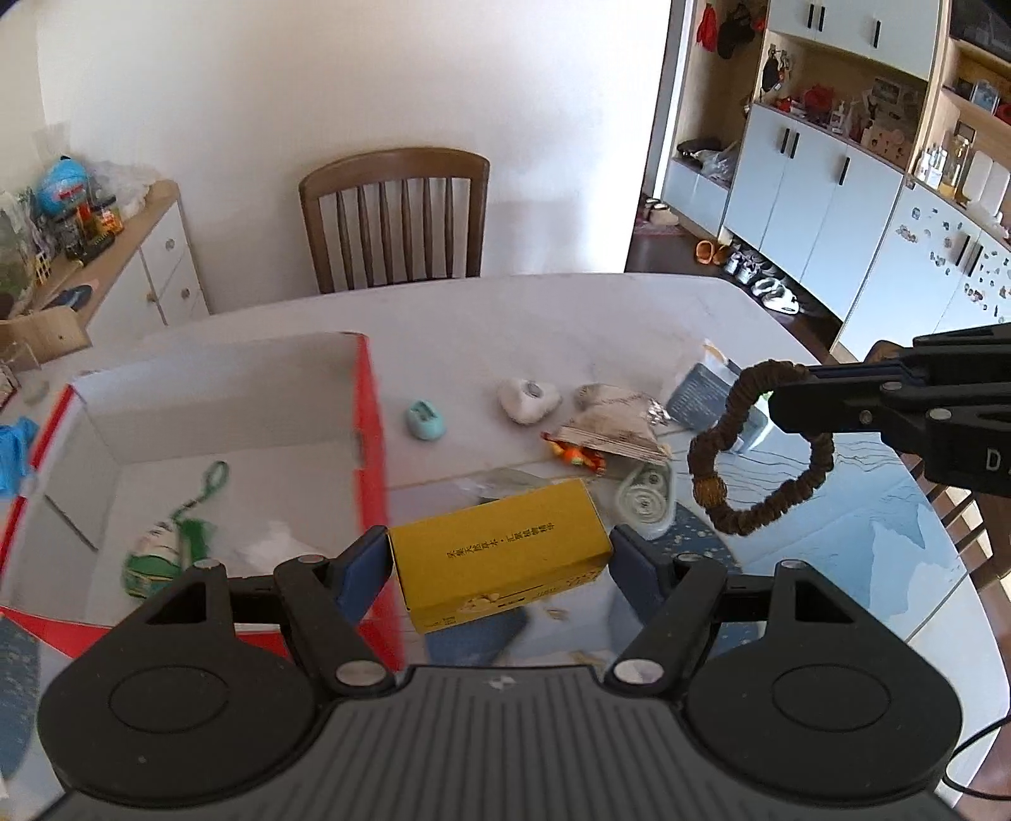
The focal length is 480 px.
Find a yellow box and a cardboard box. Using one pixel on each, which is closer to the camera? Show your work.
Yellow box: at (465, 566), depth ≈ 14.0 cm
Cardboard box: at (131, 437), depth ≈ 33.3 cm
Compare the depths: 14.0 < 33.3
Closer: yellow box
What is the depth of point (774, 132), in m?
1.764
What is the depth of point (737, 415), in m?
0.170
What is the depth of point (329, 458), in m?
0.377
